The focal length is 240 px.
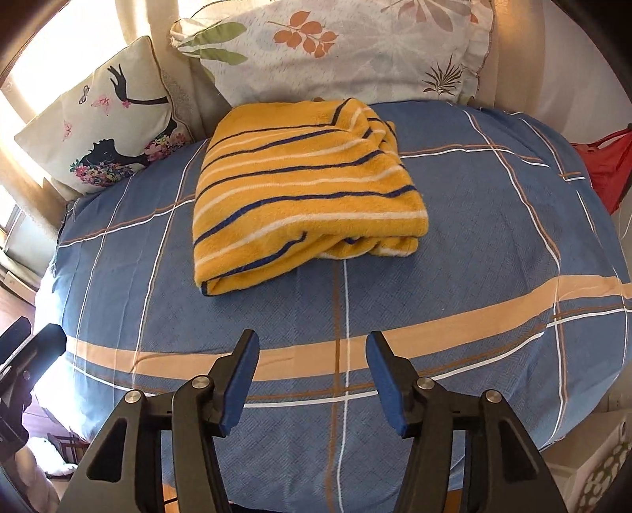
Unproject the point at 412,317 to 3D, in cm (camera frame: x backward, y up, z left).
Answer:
(-17.6, -3.6, -7.8)

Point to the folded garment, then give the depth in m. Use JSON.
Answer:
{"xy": [304, 193], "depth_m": 0.169}

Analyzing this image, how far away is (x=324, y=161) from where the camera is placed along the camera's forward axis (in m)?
0.193

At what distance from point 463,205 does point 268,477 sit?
0.301 metres

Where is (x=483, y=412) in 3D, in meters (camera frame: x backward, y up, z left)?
(-0.057, -0.048, -0.059)

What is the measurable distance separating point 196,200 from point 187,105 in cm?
29.9

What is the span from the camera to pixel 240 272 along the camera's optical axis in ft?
0.614

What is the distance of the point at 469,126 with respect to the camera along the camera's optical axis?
25.0 centimetres

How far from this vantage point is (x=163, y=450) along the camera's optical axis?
147 millimetres

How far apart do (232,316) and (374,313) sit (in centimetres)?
12.0

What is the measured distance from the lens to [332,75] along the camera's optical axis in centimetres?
27.0

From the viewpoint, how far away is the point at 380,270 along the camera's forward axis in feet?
0.648

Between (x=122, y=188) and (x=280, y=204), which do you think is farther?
(x=122, y=188)

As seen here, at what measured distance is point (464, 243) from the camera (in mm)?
191

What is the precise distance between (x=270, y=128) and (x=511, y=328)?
30.7 centimetres

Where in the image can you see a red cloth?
(608, 169)

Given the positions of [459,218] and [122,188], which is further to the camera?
[122,188]

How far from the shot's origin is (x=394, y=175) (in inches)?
6.58

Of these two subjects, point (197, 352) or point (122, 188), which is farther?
point (122, 188)
